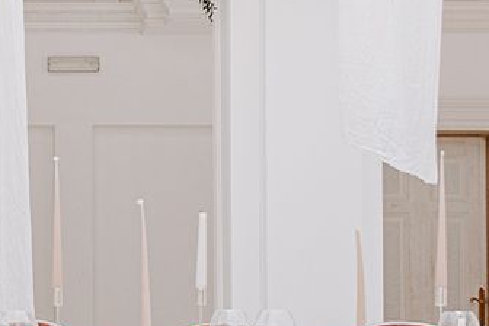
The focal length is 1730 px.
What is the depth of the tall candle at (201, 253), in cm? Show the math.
Edges: (201, 212), (201, 307)
Physical size ≈ 27.6 cm
Apparent size = 307 − 212 = 95 px
Depth = focal length × physical size / apparent size = 1730 × 27.6 / 95 = 502.6 cm
